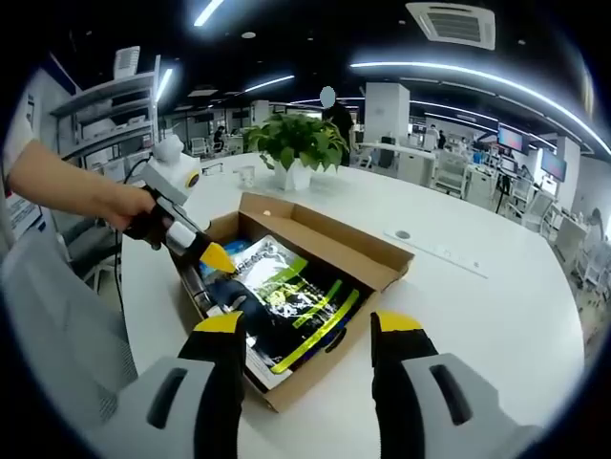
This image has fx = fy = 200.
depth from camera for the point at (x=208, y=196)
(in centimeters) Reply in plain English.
The camera sees the point at (x=208, y=196) at a depth of 72.6 cm.
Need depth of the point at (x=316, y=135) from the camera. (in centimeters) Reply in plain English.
The point at (x=316, y=135) sits 61.6 cm from the camera.
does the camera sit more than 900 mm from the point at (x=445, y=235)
no
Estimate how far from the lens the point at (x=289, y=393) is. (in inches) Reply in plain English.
The point at (x=289, y=393) is at a depth of 5.1 in.
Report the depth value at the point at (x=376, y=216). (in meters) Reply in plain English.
The z-distance from the camera to the point at (x=376, y=216) is 0.567 m.
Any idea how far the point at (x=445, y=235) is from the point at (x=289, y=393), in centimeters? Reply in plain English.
distance from the point at (x=445, y=235) to the point at (x=289, y=393) is roughly 54.1 cm
